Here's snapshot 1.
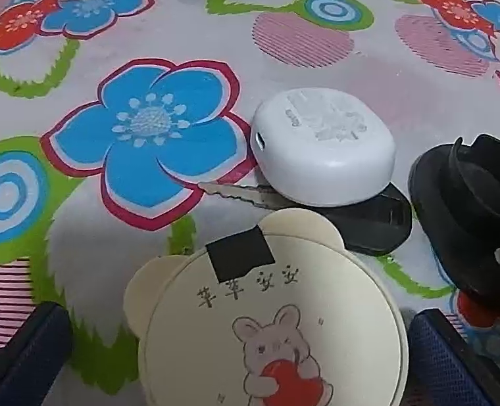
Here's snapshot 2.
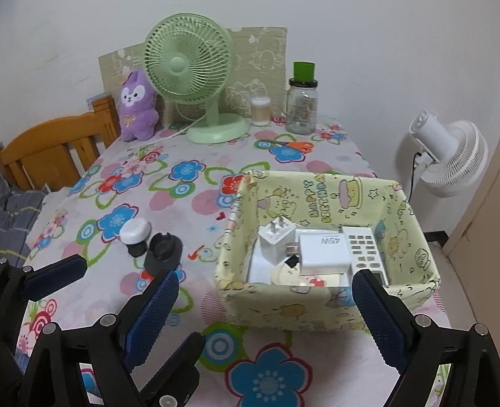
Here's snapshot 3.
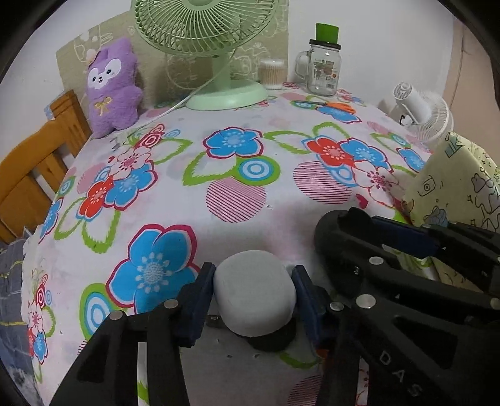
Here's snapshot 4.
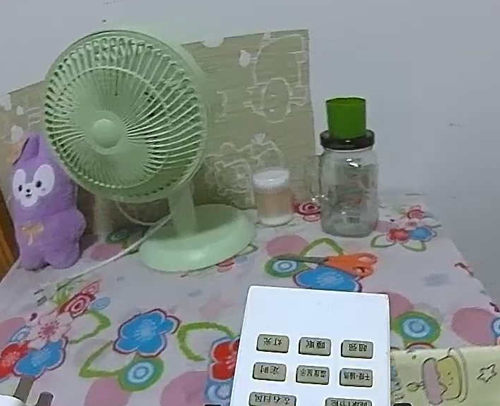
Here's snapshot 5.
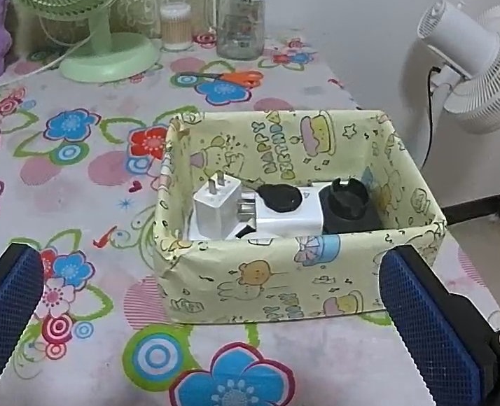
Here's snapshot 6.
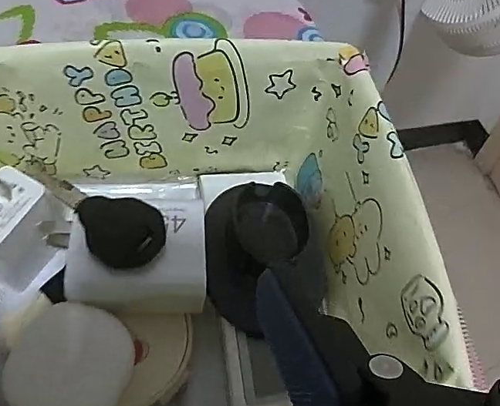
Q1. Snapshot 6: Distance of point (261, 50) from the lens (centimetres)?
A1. 18.7 cm.

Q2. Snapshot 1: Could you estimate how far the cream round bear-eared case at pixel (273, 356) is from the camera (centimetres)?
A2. That's 10.1 cm.

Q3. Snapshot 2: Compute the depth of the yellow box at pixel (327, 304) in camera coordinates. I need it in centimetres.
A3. It's 15.5 cm away.

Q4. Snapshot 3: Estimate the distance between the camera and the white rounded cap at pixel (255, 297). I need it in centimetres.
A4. That's 9.4 cm.

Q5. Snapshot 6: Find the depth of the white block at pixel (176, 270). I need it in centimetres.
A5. Close to 18.3 cm.

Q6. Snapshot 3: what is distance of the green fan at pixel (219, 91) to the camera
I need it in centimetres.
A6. Looks like 31.3 cm.

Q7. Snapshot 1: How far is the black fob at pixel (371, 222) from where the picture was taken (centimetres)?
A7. The camera is 13.1 cm from the black fob at pixel (371, 222).

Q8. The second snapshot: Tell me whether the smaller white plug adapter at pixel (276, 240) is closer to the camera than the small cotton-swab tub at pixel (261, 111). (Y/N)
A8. Y

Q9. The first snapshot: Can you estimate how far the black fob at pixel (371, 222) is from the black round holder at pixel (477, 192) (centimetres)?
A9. They're about 4.0 cm apart.

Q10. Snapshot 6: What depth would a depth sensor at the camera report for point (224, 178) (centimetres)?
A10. It's about 23.3 cm away.

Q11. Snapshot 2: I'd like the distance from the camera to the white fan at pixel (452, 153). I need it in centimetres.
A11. It's roughly 49.6 cm from the lens.

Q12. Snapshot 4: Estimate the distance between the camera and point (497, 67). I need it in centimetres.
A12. Its depth is about 61.5 cm.

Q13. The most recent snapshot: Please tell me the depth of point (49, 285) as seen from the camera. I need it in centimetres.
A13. About 19.7 cm.

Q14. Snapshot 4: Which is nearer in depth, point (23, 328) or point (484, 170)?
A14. point (23, 328)

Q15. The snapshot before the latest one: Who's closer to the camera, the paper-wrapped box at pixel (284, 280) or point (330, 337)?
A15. Should be the paper-wrapped box at pixel (284, 280).

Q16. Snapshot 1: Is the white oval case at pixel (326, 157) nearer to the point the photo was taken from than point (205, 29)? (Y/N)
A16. Y

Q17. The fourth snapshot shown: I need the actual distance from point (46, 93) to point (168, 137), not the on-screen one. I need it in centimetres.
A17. Looks like 16.7 cm.

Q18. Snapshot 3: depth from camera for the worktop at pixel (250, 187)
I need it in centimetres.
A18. Close to 17.5 cm.

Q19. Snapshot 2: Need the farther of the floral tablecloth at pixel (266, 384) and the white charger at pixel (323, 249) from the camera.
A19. The white charger is the more distant one.

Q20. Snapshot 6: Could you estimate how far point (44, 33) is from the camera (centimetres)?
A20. Somewhere near 31.5 cm.

